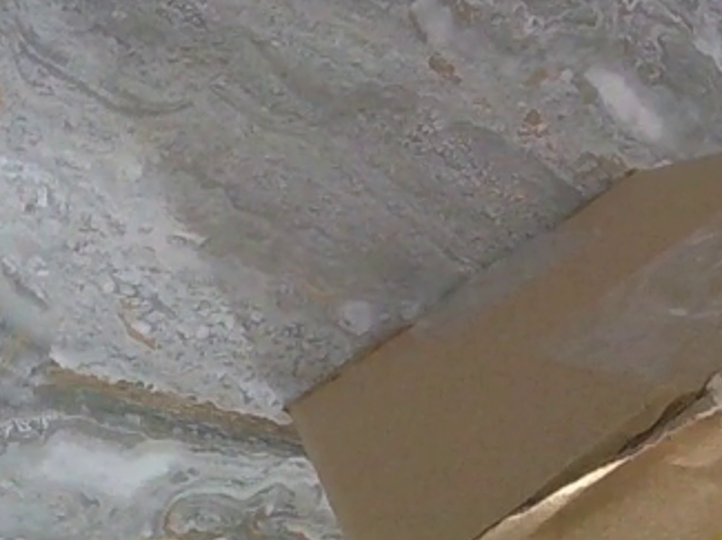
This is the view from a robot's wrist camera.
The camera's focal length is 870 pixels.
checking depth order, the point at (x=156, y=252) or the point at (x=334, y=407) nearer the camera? the point at (x=334, y=407)
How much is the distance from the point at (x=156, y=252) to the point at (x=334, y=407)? 7.3 centimetres
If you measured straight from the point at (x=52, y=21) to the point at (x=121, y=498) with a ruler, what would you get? 13.6 centimetres
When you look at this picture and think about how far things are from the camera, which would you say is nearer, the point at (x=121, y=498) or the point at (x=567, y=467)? the point at (x=567, y=467)
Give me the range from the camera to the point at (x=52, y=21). 25.1 centimetres
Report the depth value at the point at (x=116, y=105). 25.4 centimetres
